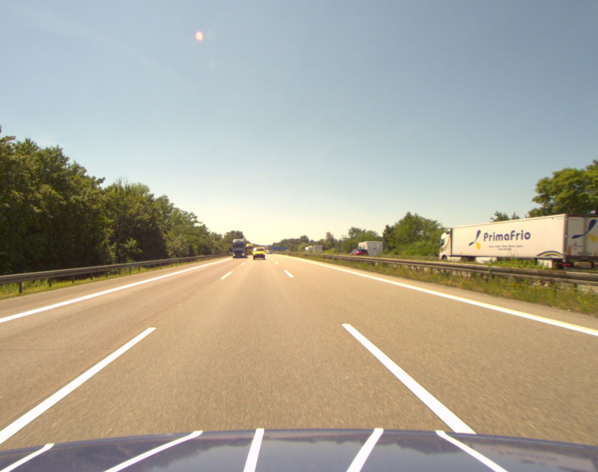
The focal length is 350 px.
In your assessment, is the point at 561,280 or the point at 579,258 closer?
the point at 561,280

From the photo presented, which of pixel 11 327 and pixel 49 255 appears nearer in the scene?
pixel 11 327

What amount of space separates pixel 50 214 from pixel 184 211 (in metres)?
52.7

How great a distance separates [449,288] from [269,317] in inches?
328

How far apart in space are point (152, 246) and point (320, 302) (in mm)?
32692

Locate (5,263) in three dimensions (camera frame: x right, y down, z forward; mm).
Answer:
(-17346, 1615, 18715)

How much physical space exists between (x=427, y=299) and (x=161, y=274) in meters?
18.1

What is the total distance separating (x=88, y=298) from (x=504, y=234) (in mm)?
31091

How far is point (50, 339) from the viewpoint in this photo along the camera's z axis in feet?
20.3

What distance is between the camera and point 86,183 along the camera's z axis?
25947 millimetres

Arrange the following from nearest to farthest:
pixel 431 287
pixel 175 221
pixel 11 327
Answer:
pixel 11 327, pixel 431 287, pixel 175 221

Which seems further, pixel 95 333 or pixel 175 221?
pixel 175 221

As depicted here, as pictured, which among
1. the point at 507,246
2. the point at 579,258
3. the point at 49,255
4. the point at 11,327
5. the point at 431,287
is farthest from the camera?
the point at 507,246

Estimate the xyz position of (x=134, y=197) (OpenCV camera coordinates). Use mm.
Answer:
(-19815, -4565, 39982)

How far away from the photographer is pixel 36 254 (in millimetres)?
18717

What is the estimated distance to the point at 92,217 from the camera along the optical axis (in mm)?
26667

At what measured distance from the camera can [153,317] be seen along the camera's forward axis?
8.35 m

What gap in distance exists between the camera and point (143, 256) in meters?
34.9

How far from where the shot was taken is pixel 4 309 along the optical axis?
962cm

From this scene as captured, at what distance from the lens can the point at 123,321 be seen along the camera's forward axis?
787 centimetres

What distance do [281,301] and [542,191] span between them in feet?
137

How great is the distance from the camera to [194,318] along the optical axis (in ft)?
27.0

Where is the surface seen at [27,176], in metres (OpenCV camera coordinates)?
(-15.70, -3.44, 18.67)
